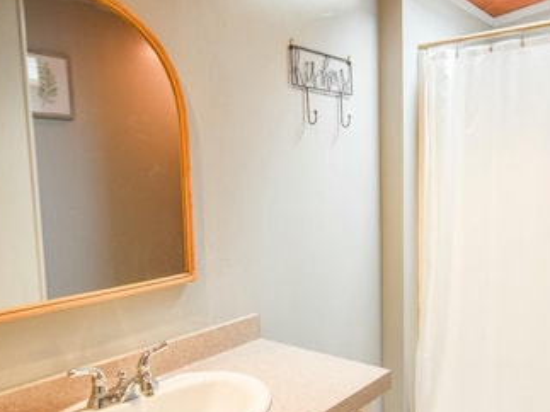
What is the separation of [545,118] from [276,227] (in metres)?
1.20

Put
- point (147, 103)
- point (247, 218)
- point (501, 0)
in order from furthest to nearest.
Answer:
point (501, 0) → point (247, 218) → point (147, 103)

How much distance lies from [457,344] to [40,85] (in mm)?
1894

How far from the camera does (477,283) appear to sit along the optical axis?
6.55 ft

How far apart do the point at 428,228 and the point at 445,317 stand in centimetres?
43

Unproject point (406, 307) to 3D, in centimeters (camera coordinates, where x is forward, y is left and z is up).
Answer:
(212, -63, -48)

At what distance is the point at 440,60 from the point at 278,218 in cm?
109

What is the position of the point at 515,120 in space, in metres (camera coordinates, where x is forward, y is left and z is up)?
(1.89, -1.03, 0.36)

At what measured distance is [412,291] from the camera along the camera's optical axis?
7.10ft

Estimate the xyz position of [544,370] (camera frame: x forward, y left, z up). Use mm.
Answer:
(1833, -1154, -703)

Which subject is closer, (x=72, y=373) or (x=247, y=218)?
(x=72, y=373)

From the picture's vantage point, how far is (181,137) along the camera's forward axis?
140 centimetres

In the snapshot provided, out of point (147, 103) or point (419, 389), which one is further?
point (419, 389)

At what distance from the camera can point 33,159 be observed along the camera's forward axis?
1.18m

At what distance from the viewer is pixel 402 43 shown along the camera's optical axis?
2.06 meters

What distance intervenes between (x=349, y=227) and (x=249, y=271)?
1.93ft

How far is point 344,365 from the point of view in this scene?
1.33 meters

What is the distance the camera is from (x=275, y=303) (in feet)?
5.53

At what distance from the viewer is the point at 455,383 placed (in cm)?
207

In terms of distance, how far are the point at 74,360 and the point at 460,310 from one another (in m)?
1.59

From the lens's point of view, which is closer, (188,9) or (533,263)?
(188,9)

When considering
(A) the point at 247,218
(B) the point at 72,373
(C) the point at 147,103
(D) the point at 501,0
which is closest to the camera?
(B) the point at 72,373

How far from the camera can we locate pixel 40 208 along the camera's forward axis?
1.19 meters
